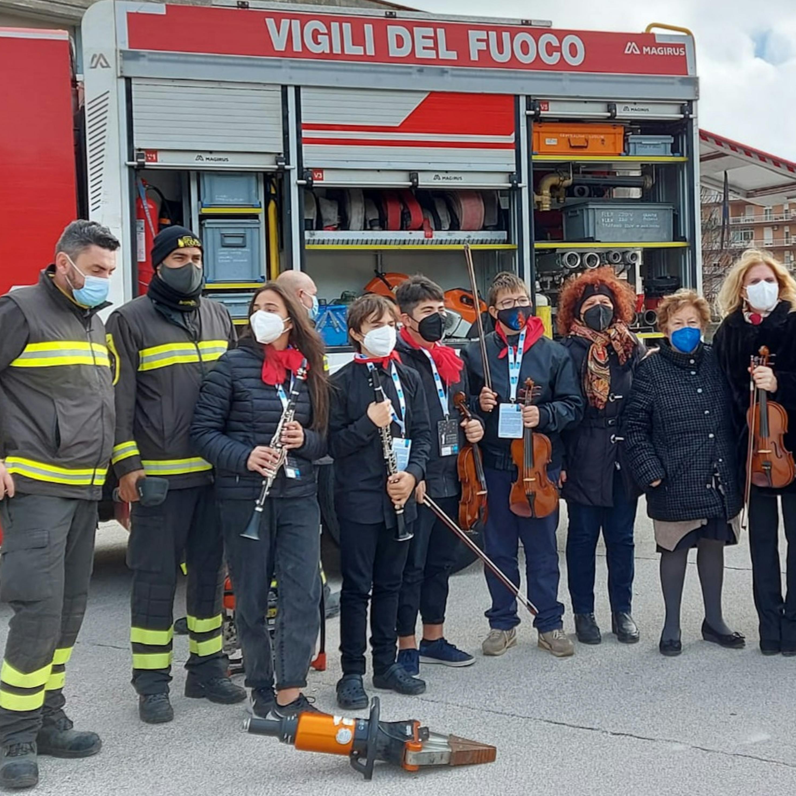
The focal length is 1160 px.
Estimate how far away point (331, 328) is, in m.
7.289
